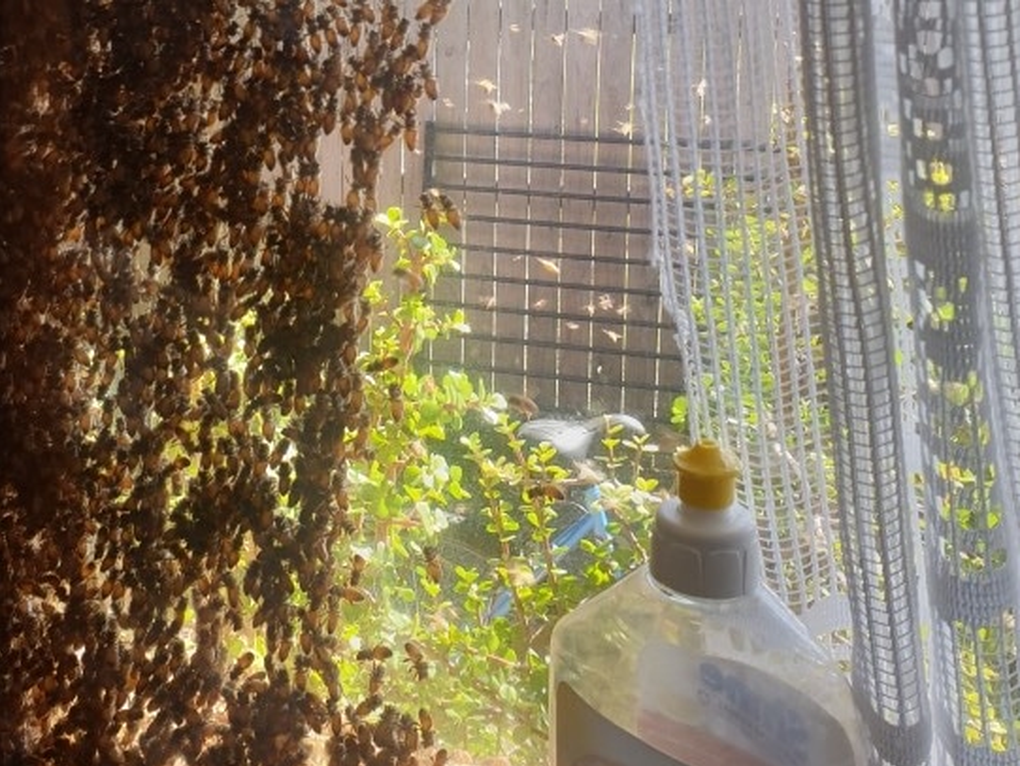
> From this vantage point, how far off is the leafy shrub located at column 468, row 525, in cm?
333.5 centimeters
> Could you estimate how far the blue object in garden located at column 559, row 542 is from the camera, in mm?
3267 millimeters
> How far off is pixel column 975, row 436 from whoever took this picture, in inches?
103.5 inches
